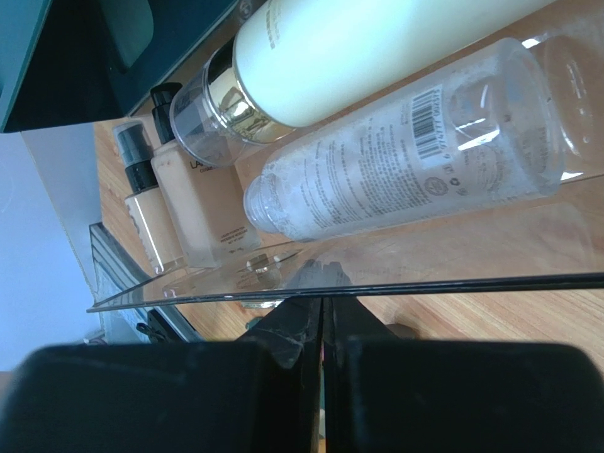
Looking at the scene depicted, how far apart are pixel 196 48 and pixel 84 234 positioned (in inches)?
24.36

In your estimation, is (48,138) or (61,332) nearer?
(48,138)

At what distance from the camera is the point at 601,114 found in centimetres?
17.0

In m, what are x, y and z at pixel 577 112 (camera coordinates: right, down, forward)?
(0.126, -0.052, 0.176)

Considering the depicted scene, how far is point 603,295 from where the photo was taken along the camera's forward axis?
191 mm

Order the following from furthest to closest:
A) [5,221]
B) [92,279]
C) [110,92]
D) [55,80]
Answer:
[92,279] → [5,221] → [110,92] → [55,80]

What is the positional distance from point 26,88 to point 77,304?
2.187 ft

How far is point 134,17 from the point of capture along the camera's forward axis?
0.264m

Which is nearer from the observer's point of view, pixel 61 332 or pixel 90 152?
pixel 90 152

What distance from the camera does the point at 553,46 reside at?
6.89 inches

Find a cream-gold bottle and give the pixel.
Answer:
(353, 51)

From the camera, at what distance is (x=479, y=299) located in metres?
0.240

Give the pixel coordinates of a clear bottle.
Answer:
(419, 156)

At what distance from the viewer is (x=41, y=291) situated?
0.745 meters

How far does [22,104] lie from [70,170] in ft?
1.422

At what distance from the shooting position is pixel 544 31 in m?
0.176

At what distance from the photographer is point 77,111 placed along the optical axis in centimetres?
29.0

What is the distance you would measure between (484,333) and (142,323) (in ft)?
1.856

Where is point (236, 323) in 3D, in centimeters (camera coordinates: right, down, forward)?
(-7.4, 11.0, 46.8)
